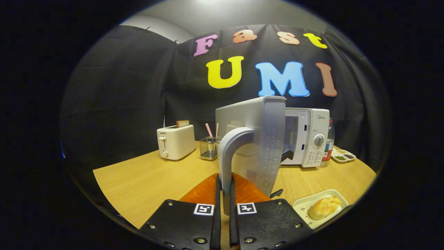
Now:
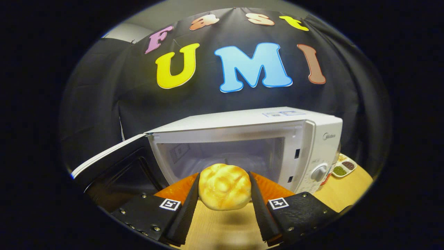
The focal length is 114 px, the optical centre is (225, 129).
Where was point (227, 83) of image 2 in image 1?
[264, 90]
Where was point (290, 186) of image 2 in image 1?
[302, 153]
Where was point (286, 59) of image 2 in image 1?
[307, 75]
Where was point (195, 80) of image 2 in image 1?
[240, 84]
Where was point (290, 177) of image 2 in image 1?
[303, 145]
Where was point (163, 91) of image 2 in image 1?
[213, 89]
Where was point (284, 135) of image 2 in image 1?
[297, 116]
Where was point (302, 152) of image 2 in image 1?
[308, 127]
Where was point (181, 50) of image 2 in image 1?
[228, 59]
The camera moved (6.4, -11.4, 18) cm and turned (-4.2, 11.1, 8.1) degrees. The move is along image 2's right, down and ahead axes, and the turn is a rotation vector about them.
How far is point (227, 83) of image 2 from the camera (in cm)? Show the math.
Same point in image 1: (264, 90)
Lens distortion: too large to triangulate
Depth ≈ 47.9 cm
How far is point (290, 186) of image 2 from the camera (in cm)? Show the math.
Same point in image 1: (302, 153)
Lens distortion: too large to triangulate
Depth ≈ 19.9 cm
